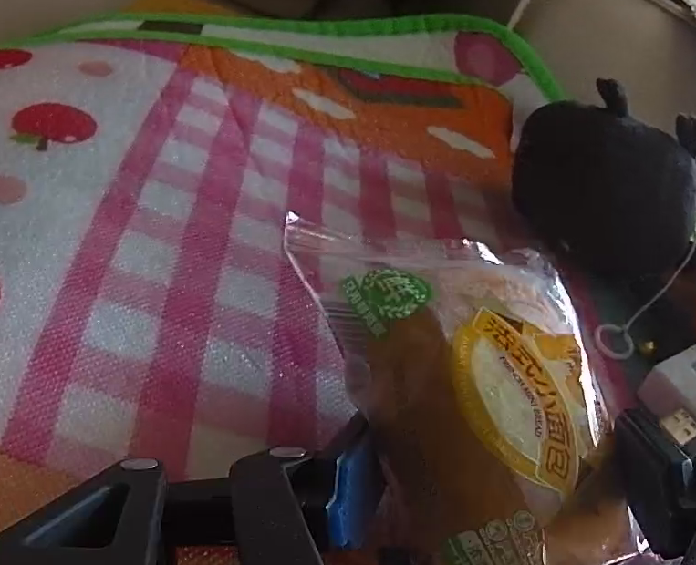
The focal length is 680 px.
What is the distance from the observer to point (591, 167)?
10.32 inches

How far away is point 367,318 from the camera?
13.3cm

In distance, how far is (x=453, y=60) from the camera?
409 millimetres

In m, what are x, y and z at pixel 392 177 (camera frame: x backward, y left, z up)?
(-0.290, -0.019, 0.045)

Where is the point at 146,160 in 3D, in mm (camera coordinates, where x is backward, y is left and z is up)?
(-220, 69, 39)

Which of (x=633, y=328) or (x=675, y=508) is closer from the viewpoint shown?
(x=675, y=508)

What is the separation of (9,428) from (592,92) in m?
0.407

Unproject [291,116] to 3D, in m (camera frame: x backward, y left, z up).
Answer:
(-0.292, 0.026, 0.072)

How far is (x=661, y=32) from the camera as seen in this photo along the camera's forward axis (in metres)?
0.395

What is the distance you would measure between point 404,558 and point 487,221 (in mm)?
178

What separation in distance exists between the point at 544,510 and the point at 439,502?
19 mm

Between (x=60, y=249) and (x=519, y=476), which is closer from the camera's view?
(x=519, y=476)

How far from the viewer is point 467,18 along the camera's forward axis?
403 mm

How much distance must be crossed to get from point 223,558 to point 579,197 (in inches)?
8.06

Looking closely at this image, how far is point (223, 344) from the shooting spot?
17.6cm

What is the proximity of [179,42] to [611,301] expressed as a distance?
0.230m

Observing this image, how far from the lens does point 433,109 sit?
367 mm

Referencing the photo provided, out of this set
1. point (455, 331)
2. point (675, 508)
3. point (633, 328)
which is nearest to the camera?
point (675, 508)

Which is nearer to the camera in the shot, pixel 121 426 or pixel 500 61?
pixel 121 426

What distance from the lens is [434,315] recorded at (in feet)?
0.418

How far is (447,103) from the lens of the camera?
1.242ft

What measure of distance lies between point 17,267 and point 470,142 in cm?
25.5

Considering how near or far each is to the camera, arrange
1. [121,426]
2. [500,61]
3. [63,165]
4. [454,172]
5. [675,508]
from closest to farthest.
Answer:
[675,508] → [121,426] → [63,165] → [454,172] → [500,61]
